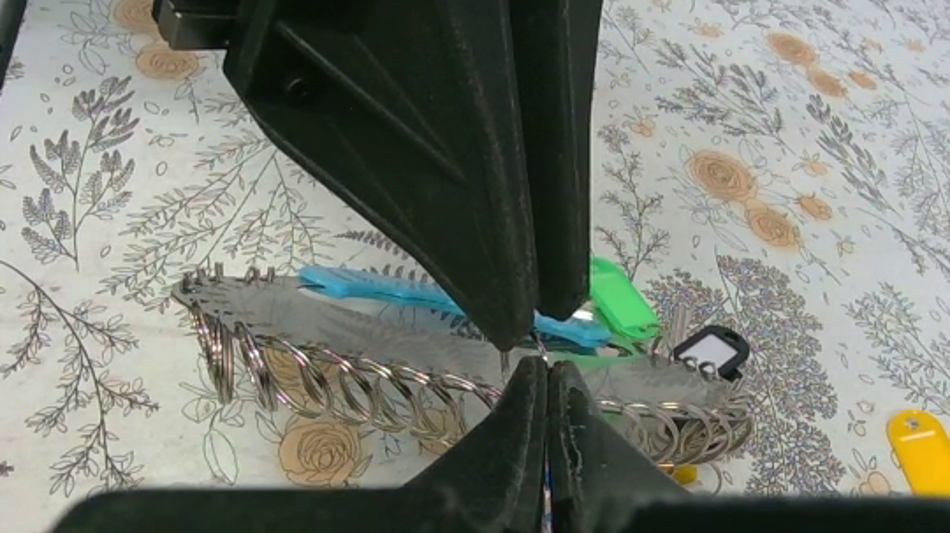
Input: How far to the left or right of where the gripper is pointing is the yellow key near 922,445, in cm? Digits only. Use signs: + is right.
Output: 15.4
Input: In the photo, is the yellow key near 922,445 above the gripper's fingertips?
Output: no
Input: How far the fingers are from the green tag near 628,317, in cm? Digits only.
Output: 13.4
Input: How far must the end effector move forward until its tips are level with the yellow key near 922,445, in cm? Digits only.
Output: 5.1
